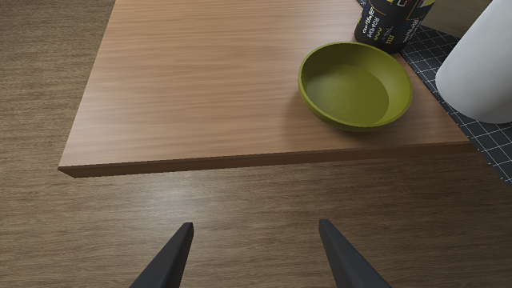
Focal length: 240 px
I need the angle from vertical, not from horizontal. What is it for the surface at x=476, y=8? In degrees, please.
Approx. 0°

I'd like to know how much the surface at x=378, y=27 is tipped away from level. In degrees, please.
Approx. 90°

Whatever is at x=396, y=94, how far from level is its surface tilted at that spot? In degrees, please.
Approx. 56°

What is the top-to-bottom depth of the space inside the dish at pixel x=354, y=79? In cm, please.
Approx. 2.1 cm

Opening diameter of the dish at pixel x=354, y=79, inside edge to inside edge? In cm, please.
Approx. 10.4 cm

